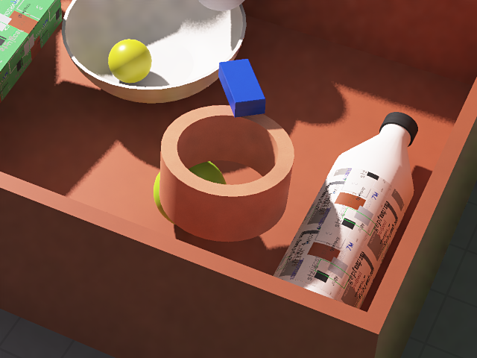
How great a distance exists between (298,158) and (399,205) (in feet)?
0.420

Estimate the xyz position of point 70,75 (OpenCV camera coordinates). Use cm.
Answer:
(-15.7, -9.7, 99.9)

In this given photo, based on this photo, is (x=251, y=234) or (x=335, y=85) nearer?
(x=251, y=234)

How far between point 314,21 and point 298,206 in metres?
0.211

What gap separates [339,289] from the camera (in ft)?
2.524

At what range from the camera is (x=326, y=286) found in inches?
30.15

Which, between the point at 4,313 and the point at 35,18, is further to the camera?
the point at 35,18

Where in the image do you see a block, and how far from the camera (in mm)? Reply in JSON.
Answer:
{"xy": [241, 88], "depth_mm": 823}

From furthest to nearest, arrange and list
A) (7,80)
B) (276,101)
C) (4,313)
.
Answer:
(276,101), (7,80), (4,313)

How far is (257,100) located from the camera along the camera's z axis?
32.02 inches

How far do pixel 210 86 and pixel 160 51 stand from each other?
6.5 cm

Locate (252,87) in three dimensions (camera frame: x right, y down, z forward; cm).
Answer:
(1.1, -7.1, 82.4)

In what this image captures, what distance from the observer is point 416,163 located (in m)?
0.926

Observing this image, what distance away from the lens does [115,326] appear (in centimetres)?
77.1

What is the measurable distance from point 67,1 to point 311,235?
1.357ft

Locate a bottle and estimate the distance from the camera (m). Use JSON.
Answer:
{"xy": [354, 216], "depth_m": 0.804}

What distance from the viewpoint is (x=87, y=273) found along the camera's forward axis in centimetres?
73.1

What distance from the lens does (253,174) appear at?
3.019 ft

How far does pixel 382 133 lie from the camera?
0.884m
